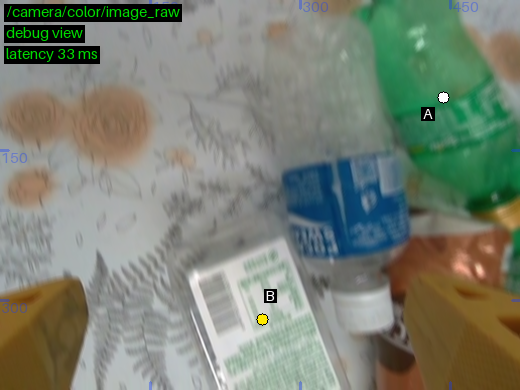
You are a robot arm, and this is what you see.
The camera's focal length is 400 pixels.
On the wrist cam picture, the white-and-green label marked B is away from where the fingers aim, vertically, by 8.8 centimetres down.
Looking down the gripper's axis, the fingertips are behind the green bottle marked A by 13.9 centimetres.
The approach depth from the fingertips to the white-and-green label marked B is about 7.0 centimetres.
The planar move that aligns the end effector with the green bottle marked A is 11.0 centimetres right and 0.4 centimetres up.
